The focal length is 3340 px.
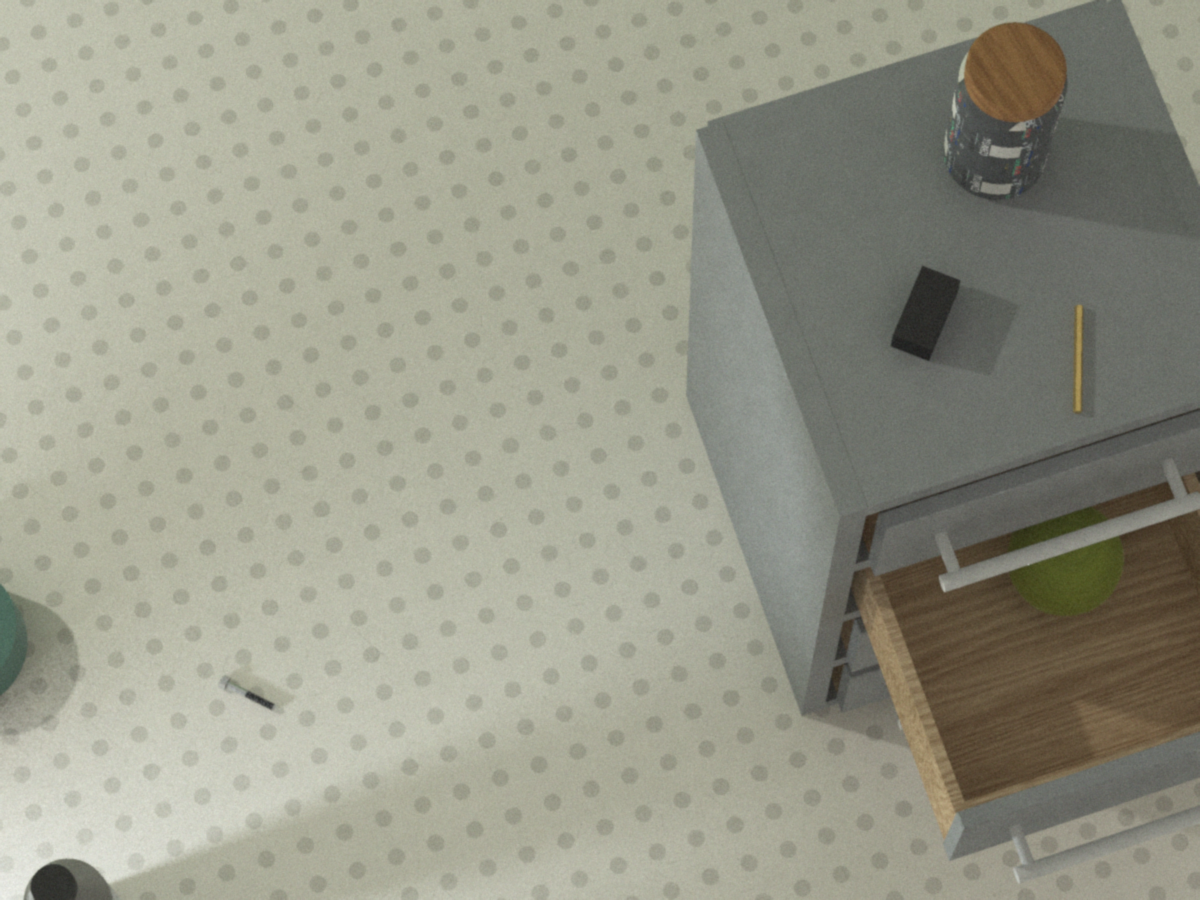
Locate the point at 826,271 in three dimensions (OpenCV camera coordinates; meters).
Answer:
(0.139, -0.109, 2.043)

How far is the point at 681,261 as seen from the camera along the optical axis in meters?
2.588

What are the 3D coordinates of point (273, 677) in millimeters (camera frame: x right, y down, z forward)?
(-243, 170, 2489)

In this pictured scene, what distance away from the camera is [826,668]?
2.355 metres

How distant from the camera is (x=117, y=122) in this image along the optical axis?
8.629 ft

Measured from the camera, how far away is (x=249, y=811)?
245.7 centimetres

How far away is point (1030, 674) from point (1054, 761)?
60 millimetres

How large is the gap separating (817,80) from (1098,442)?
68.3 centimetres

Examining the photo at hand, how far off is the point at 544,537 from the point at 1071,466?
59.8 cm

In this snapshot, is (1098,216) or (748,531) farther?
(748,531)

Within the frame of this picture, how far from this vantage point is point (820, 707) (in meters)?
2.468

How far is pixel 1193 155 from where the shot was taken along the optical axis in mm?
2610

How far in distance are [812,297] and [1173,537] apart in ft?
1.175

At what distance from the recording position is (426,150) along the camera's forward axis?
2619mm

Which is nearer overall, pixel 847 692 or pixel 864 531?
pixel 864 531

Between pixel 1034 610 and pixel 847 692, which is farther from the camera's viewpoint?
pixel 847 692

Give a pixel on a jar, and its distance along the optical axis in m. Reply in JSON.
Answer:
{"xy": [1005, 111], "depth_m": 1.933}

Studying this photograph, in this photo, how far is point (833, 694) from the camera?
246.1cm
